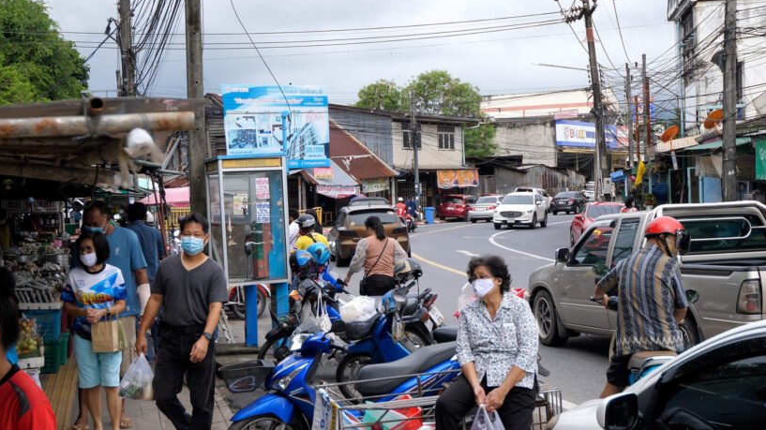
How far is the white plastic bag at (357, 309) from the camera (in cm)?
894.5
